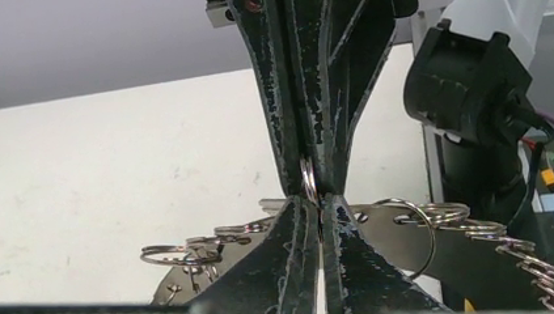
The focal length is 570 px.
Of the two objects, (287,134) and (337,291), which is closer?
(337,291)

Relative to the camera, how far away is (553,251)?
41.6 centimetres

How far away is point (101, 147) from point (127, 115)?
0.184ft

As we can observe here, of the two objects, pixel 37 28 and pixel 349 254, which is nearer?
pixel 349 254

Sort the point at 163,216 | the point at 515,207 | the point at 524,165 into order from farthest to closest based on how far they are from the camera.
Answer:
1. the point at 163,216
2. the point at 524,165
3. the point at 515,207

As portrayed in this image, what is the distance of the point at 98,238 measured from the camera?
569 millimetres

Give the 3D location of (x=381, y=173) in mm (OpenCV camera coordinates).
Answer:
(99, 15, 528)

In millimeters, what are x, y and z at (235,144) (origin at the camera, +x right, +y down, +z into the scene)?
(-43, -14, 618)

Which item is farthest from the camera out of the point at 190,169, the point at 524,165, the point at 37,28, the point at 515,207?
the point at 37,28

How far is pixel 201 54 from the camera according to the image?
767mm

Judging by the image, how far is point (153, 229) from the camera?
55.7cm

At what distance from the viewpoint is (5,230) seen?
2.018ft

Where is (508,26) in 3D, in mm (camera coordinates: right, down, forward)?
(162, -91, 382)

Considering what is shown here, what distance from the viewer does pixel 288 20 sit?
149 mm

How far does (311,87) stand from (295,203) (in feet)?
0.113

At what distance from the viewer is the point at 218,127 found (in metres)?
0.649

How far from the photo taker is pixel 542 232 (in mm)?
429

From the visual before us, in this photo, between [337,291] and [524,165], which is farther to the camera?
[524,165]

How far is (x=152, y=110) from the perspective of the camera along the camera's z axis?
2.339ft

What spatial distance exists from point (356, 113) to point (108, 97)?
2.109 ft

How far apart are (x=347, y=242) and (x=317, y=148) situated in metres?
0.048

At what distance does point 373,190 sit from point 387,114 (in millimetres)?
107

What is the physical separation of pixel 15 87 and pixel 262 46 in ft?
2.603
